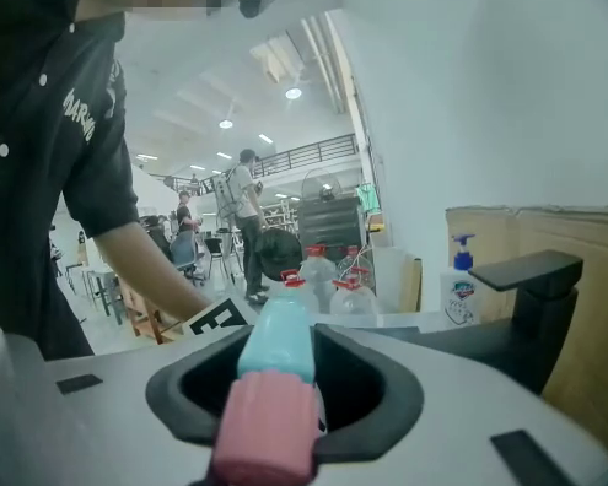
Estimate the distance between the camera and point [442, 282]. around 26.5cm
How far back from the lens is point [337, 140]? around 514.2cm
Check whether point [383, 124] lies at a greater depth than point [355, 124]. Yes or no? no
Compute the depth of point [403, 274] in camera coordinates. around 103.3cm
what depth is point [445, 262] at around 52.0cm
what is distance of point [343, 141] to the camera around 512.1cm
Distance from point [445, 262] to point [337, 140]? around 563.7cm
